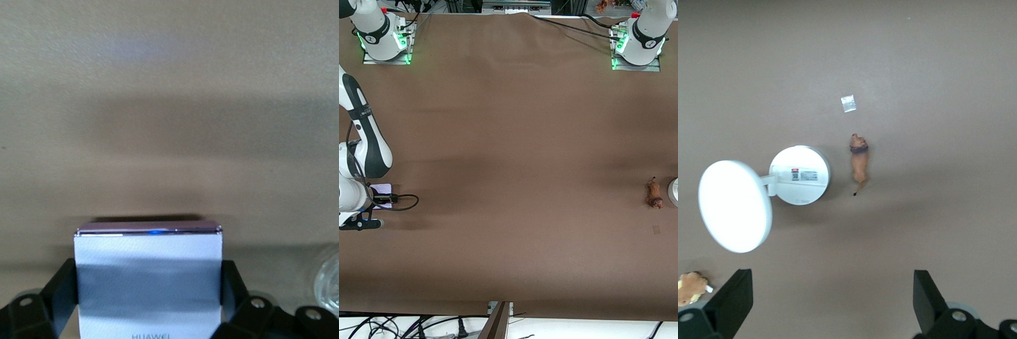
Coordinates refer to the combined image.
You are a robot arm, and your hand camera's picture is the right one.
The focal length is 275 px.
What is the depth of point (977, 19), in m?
0.504
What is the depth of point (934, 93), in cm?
52.9
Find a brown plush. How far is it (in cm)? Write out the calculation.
Location: (689, 288)
Opposite edges: (679, 279), (698, 299)
Span in pixels = √((698 − 679)² + (299 − 279)²) = 28 px
Real span ≈ 6.1 cm
Depth = focal length × real span / span in pixels = 275 × 6.1 / 28 = 59.9 cm
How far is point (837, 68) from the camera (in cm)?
53.0
